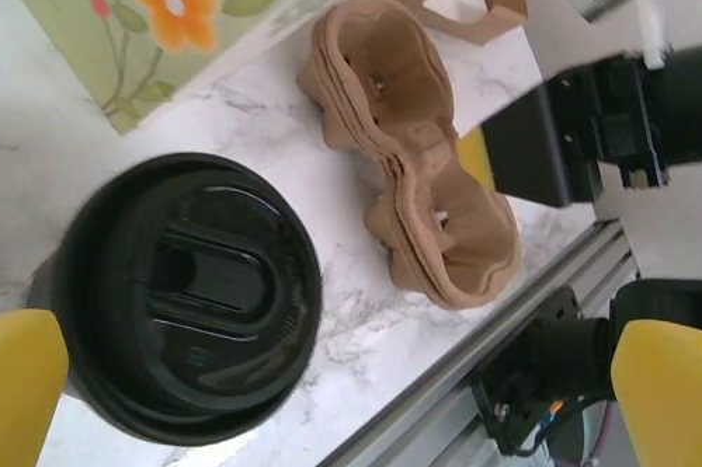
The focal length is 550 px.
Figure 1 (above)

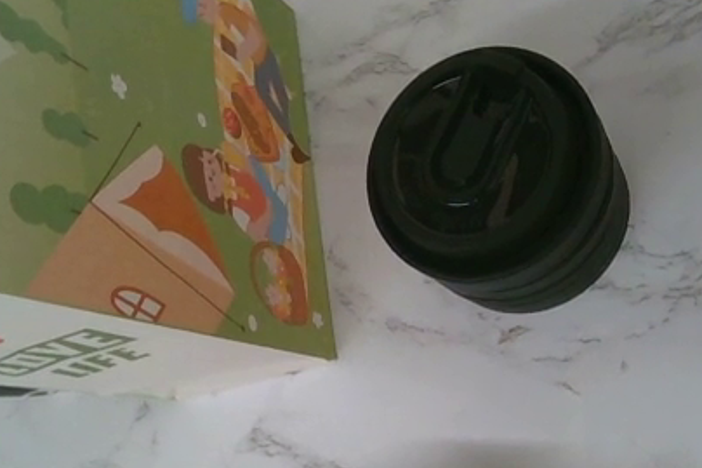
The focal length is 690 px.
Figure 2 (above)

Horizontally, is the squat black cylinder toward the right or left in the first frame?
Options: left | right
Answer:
left
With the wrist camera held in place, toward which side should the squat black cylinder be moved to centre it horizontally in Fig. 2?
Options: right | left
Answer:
left
